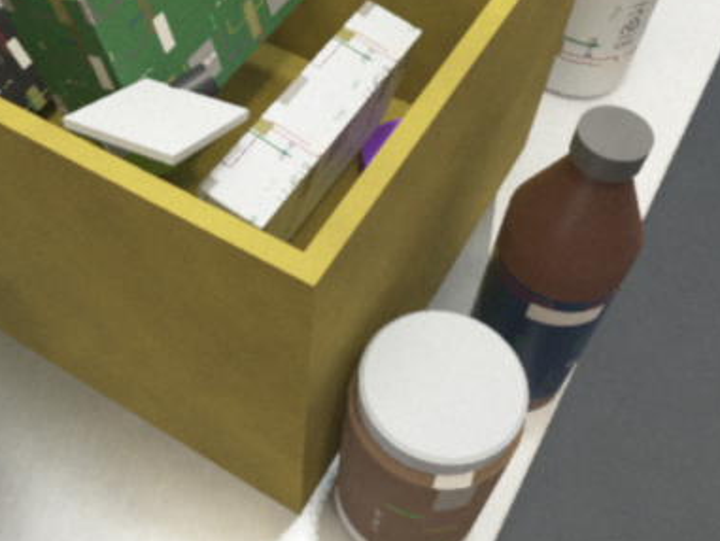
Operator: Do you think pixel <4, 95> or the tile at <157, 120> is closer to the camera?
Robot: the tile at <157, 120>
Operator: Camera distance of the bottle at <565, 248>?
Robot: 0.379 m
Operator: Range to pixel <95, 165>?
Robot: 0.293 m
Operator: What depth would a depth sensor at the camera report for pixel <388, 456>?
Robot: 0.353 m
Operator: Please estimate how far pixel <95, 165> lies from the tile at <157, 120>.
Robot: 0.112 m
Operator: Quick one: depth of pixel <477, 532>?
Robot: 0.460 m
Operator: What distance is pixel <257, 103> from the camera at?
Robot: 0.612 m
